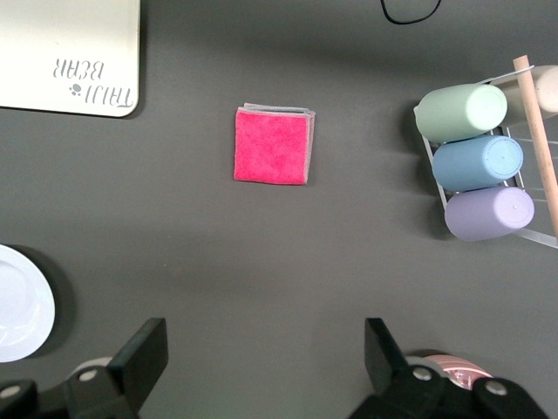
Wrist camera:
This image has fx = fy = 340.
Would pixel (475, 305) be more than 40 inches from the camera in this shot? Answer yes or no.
no
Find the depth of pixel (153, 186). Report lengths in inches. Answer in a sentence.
Pixel (153, 186) has a depth from the camera of 22.7 inches.
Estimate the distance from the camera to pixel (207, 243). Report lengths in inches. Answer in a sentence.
Relative to the camera, pixel (207, 243) sits at a depth of 23.2 inches.
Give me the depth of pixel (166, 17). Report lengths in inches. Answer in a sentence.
The picture puts pixel (166, 17) at a depth of 20.9 inches.
